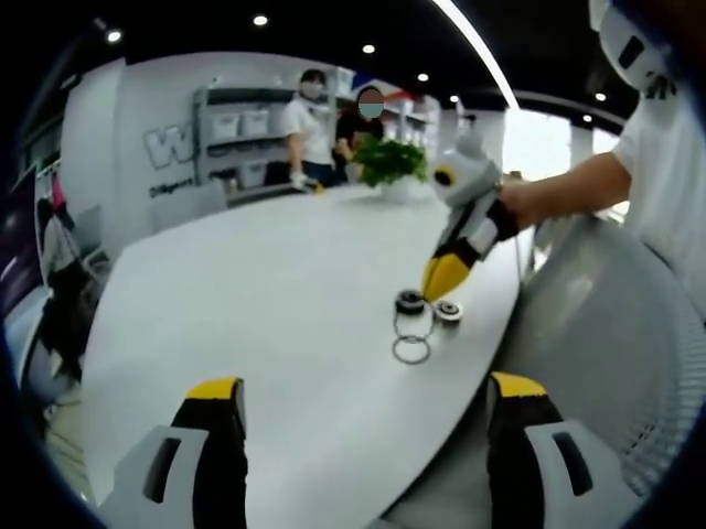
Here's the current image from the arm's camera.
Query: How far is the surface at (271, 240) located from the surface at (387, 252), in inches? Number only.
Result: 12.0
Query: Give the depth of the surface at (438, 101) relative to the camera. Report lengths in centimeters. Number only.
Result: 375.9
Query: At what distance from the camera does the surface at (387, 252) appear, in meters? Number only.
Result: 0.502
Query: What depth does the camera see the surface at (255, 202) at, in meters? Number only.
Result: 2.455
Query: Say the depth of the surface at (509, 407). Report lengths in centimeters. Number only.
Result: 6.8
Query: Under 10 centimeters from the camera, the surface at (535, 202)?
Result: nope
